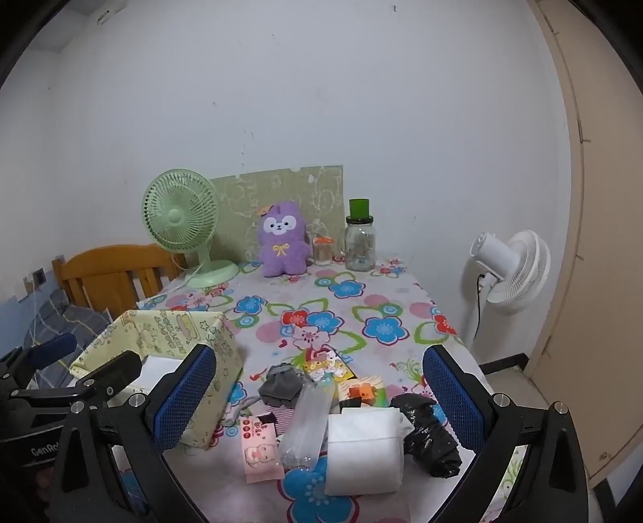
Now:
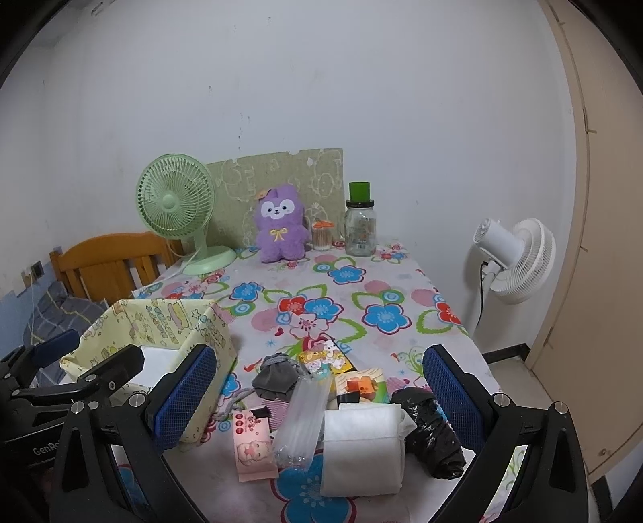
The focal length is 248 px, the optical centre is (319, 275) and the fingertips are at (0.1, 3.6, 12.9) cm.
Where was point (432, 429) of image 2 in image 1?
[429, 431]
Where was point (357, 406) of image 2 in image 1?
[359, 410]
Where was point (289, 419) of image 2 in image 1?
[295, 423]
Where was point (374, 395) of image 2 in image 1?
[374, 400]
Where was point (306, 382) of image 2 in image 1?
[310, 390]
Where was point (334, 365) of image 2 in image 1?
[337, 373]
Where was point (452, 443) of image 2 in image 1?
[448, 443]
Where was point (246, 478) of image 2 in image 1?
[253, 479]
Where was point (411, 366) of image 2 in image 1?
[409, 375]
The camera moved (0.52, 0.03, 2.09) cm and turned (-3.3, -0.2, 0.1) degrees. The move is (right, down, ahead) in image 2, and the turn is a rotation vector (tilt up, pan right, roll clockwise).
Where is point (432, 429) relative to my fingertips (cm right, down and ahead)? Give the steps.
In image 1: (429, 431)
Lens distortion: too large to triangulate
Depth ≈ 17.8 cm
Right of the camera ≈ 10.4 cm
Down from the camera ≈ 14.1 cm
From the fingertips = (right, down, depth) - fingertips = (10.4, 14.1, 17.8) - (0.1, 3.6, 12.9) = (10.3, 10.5, 4.9) cm
Between the fingers? no
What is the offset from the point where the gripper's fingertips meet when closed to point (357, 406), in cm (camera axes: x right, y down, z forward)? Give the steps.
In image 1: (359, 410)
Lens distortion: too large to triangulate
Depth ≈ 20.4 cm
Right of the camera ≈ 3.5 cm
Down from the camera ≈ 12.0 cm
From the fingertips = (right, down, depth) - fingertips = (3.5, 12.0, 20.4) - (0.1, 3.6, 12.9) = (3.4, 8.4, 7.5) cm
Between the fingers? no
